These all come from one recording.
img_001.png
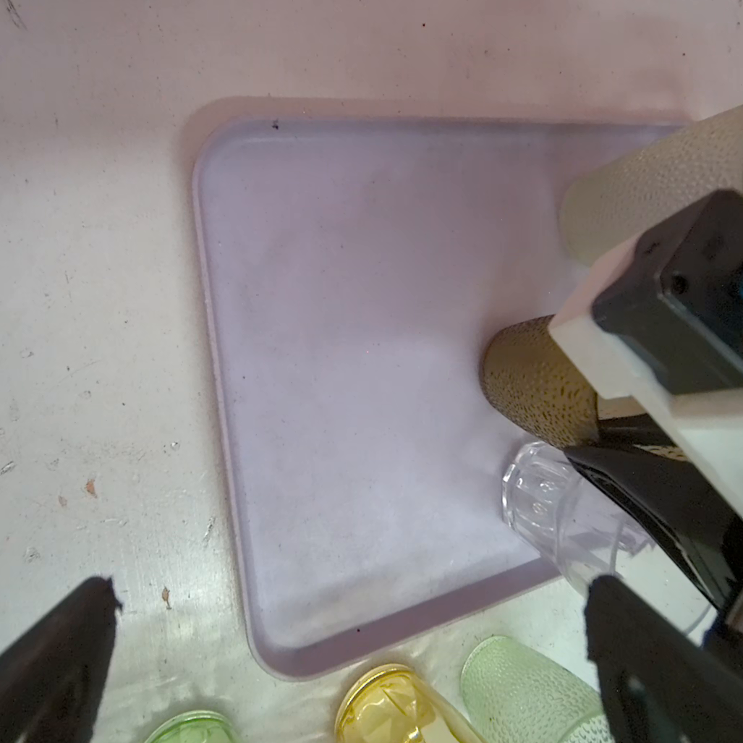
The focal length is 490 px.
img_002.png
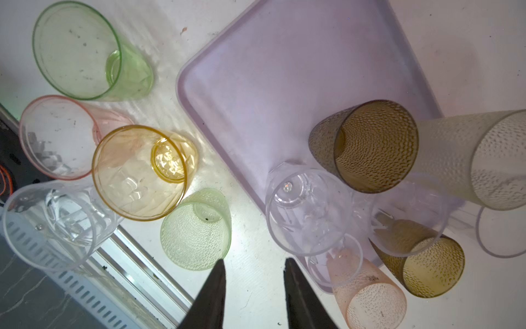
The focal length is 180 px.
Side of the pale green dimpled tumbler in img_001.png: right.
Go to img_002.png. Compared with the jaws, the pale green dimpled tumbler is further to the left in the image.
